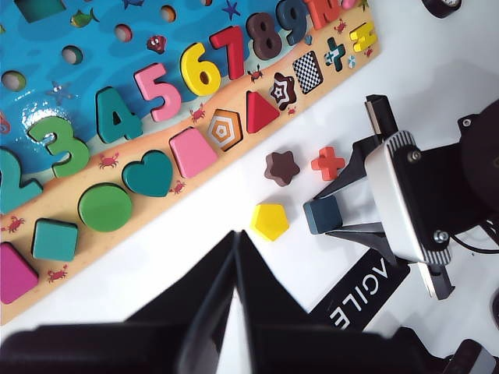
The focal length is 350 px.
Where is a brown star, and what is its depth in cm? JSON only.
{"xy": [281, 171], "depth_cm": 33.1}
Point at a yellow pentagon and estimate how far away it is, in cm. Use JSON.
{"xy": [269, 224], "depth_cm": 31.6}
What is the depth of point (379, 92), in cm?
41.6
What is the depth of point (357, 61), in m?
0.40
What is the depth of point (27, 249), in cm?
23.4
